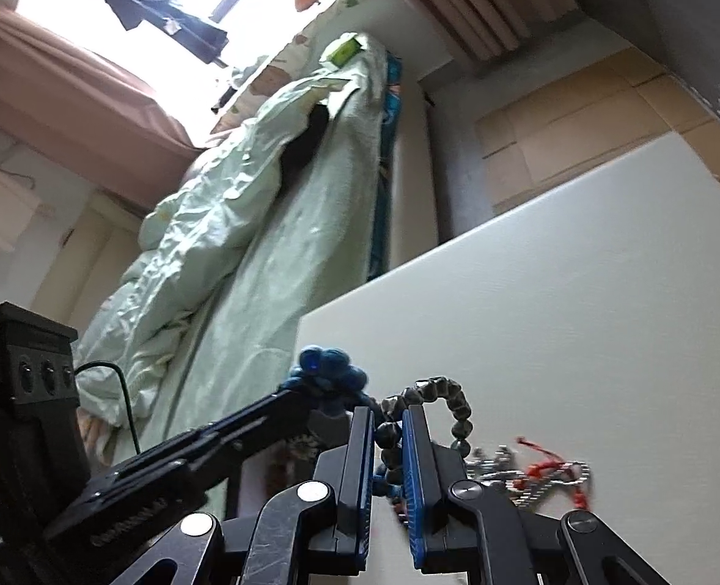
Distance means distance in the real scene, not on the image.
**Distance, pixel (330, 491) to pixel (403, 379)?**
Approx. 219 millimeters.

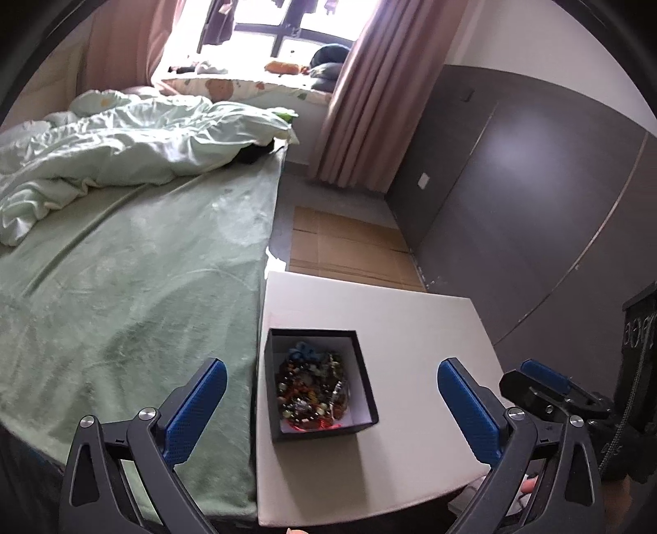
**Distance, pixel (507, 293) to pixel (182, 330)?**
Approx. 940 millimeters.

